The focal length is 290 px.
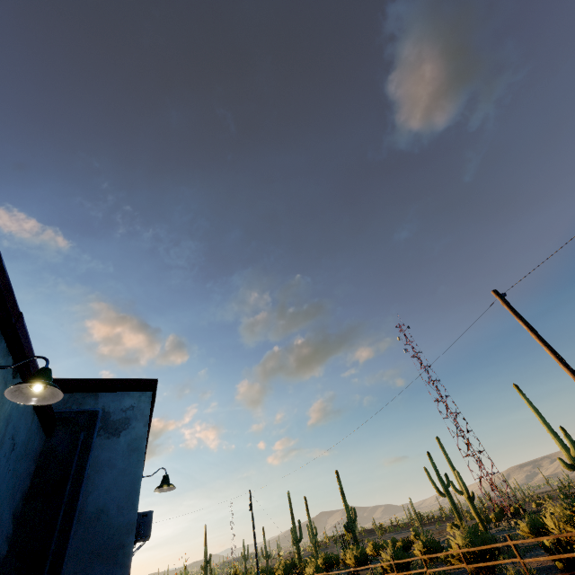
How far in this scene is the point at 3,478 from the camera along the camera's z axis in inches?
142

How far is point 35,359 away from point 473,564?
15563 mm

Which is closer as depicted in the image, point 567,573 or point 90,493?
point 90,493

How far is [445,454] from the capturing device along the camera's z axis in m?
35.7

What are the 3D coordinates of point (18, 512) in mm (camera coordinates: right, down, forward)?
(-3948, 3302, 4219)

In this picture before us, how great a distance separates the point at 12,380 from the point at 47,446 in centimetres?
227

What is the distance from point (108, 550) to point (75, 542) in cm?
48

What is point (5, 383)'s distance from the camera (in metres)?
3.35

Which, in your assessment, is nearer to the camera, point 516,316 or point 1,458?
point 1,458

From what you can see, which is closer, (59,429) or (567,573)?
(59,429)

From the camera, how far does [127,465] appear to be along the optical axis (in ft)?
16.8

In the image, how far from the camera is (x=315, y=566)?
915 inches

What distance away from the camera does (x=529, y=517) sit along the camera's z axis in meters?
20.1

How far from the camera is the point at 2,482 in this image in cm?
359

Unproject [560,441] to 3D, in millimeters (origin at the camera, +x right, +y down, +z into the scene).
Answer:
(23163, 13089, 24422)

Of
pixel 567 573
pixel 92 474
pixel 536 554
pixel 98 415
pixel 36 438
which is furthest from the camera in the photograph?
pixel 536 554

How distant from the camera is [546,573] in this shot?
9562 millimetres

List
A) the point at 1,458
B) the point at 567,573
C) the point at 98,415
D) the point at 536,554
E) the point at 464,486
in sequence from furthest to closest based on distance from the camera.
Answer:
the point at 464,486 > the point at 536,554 > the point at 567,573 > the point at 98,415 > the point at 1,458

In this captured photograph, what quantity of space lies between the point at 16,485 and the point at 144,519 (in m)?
4.81

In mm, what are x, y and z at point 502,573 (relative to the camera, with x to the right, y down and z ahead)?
(8344, 11096, 11148)

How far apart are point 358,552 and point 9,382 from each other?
36655mm

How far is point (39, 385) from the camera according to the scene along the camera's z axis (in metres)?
2.91

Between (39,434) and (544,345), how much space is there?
1306 cm
